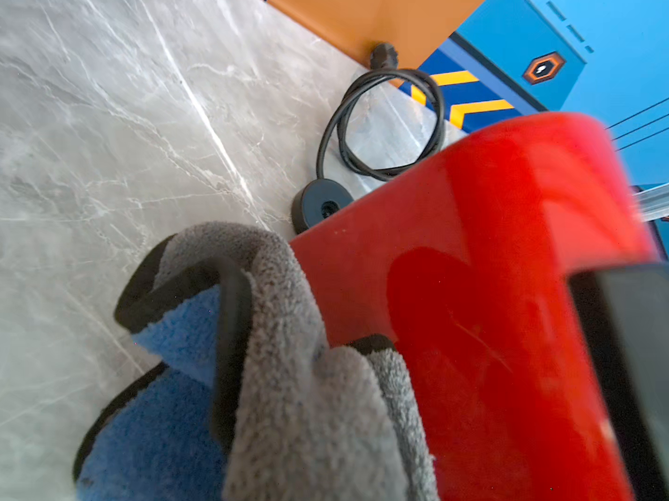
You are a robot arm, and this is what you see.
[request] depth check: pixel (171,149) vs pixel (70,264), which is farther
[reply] pixel (171,149)
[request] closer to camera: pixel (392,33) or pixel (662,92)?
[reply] pixel (392,33)
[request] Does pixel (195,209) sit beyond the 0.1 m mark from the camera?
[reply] yep
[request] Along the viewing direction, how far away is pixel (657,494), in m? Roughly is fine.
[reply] 0.08
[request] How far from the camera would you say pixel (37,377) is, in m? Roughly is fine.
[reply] 0.16
